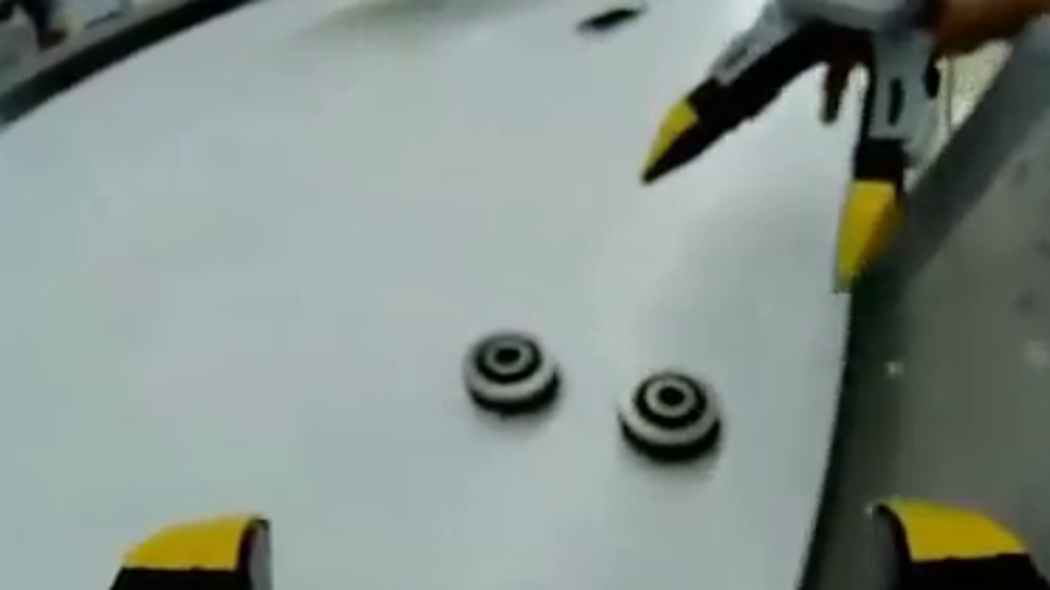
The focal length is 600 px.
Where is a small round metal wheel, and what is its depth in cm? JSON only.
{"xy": [673, 410], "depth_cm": 23.8}
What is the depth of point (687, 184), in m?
0.417
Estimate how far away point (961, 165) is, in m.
0.290
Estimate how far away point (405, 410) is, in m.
0.263
